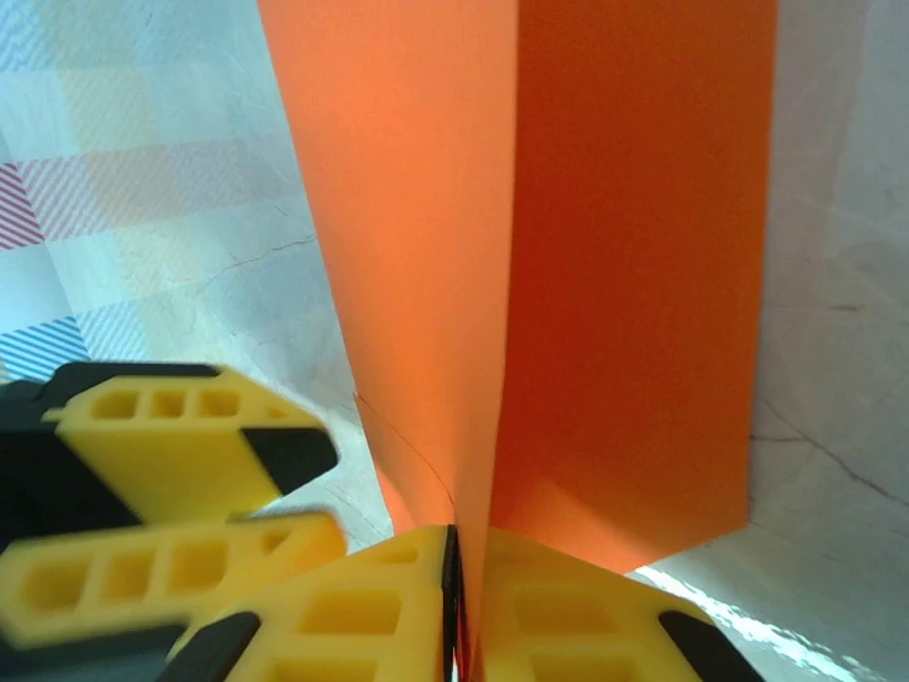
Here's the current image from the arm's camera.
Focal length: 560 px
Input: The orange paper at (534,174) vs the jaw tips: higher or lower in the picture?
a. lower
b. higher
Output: b
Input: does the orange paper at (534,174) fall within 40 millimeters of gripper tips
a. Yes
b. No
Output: b
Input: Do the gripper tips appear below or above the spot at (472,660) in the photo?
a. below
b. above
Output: b
